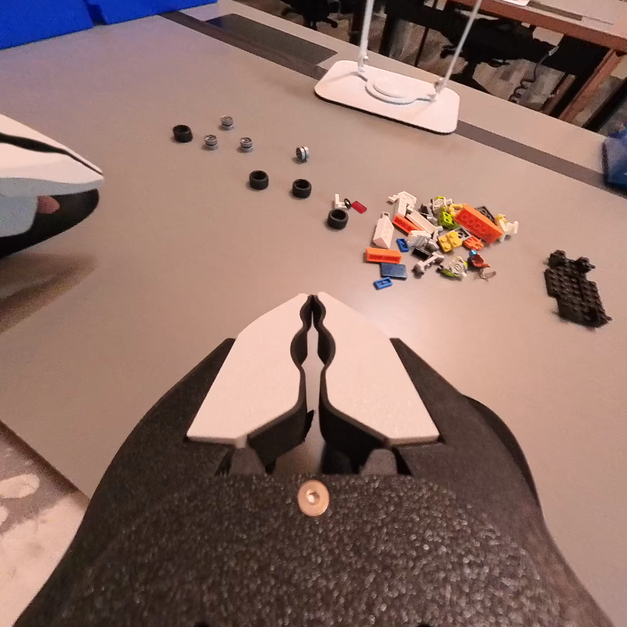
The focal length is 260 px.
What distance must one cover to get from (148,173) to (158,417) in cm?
30.9

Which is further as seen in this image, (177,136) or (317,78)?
(317,78)

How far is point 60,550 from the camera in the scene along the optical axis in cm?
12.6

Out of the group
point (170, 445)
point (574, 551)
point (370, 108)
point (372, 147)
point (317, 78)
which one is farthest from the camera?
point (317, 78)

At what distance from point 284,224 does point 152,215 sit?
0.412ft

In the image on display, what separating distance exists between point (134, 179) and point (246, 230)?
136 millimetres

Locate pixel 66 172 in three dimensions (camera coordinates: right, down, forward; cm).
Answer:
(-15.2, -8.7, 16.2)

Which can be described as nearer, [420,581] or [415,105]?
[420,581]

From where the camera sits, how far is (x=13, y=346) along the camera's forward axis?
180 millimetres

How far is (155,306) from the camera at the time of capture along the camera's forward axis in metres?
0.21

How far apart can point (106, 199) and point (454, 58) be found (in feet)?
1.65

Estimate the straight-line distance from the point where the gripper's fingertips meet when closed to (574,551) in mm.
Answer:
217

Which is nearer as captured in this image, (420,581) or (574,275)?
(420,581)

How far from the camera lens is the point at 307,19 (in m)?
1.78

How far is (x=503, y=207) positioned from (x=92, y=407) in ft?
1.45

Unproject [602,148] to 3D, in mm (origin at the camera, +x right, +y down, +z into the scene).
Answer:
(472, -269, 429)

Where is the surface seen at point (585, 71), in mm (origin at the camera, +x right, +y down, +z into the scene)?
(1270, -1130, 1228)

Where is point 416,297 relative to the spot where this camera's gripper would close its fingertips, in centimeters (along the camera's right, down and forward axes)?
(9.3, -0.6, 9.4)

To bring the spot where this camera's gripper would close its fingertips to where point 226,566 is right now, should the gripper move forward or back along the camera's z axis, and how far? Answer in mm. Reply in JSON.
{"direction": "back", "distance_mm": 103}

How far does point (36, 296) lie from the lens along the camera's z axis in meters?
0.20

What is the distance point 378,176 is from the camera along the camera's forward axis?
1.062 ft

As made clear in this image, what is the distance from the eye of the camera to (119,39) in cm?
43.1

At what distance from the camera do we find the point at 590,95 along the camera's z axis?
1784mm

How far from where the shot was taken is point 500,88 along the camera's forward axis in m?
2.35

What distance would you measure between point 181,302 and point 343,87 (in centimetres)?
44.2

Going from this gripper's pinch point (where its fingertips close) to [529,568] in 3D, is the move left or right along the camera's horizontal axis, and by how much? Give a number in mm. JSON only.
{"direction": "right", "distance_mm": 34}

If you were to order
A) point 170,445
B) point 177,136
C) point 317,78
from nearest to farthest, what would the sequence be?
point 170,445 → point 177,136 → point 317,78
